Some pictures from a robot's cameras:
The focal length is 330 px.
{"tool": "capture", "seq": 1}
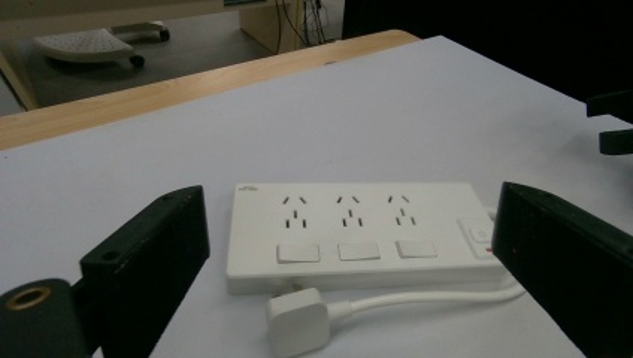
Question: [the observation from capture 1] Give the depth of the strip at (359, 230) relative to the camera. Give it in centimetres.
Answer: 24.8

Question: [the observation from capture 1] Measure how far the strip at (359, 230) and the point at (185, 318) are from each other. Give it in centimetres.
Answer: 13.4

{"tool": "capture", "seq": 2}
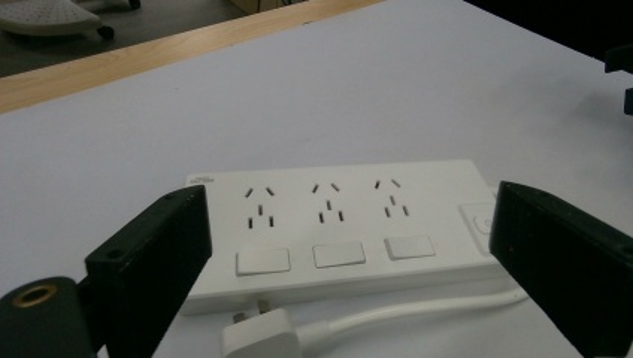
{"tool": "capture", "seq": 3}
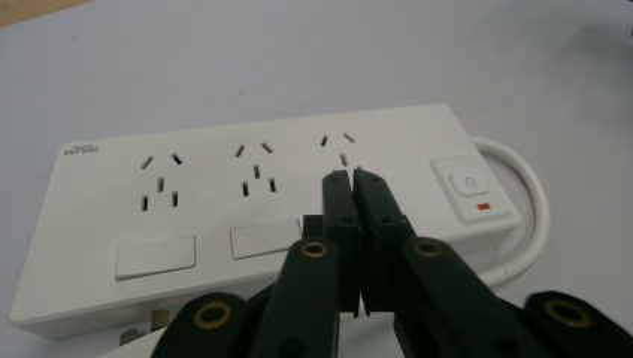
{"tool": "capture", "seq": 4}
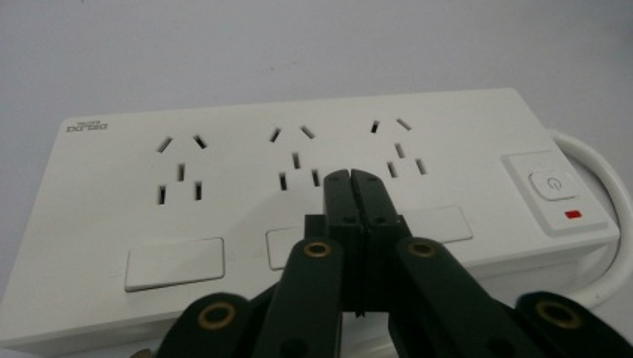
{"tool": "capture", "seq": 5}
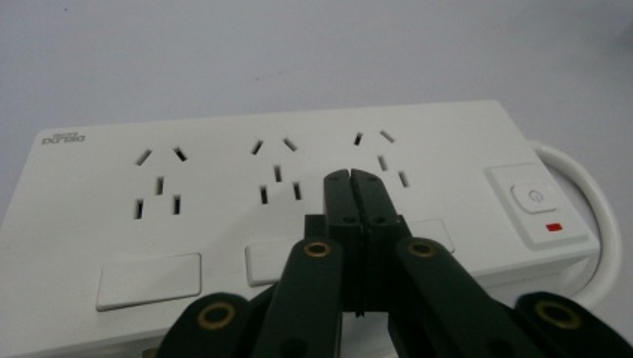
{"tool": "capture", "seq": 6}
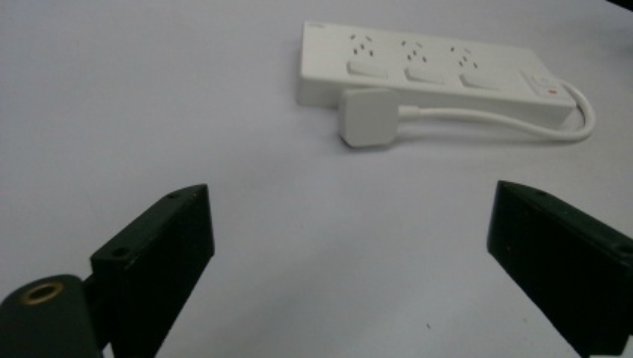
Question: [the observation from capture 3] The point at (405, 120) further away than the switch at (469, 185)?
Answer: Yes

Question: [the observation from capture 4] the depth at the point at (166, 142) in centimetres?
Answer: 13.0

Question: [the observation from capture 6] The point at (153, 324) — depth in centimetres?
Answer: 6.9

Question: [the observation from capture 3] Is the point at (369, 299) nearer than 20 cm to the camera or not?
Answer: Yes

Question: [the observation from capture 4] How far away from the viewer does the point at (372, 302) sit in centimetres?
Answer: 8.0

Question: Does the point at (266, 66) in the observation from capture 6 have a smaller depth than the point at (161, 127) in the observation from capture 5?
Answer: No

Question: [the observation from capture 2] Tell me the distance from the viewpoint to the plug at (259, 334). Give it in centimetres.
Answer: 14.7

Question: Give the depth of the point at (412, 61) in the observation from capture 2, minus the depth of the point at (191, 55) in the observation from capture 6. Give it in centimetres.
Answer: 12.0

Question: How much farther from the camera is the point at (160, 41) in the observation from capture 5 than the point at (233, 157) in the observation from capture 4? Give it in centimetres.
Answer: 7.9

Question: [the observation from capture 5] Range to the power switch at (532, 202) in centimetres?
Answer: 12.9

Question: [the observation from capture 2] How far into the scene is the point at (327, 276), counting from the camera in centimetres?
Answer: 18.0

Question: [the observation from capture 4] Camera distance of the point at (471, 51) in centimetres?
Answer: 22.3

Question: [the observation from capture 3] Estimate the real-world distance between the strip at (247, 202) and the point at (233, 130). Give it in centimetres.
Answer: 4.5

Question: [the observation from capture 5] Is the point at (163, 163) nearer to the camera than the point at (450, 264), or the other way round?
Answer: point at (450, 264)

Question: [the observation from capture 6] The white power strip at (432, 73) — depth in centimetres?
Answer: 24.4

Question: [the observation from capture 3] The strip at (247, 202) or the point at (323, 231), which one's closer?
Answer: point at (323, 231)

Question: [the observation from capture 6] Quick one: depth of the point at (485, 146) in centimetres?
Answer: 23.7

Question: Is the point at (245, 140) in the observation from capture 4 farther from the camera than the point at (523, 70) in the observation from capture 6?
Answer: No

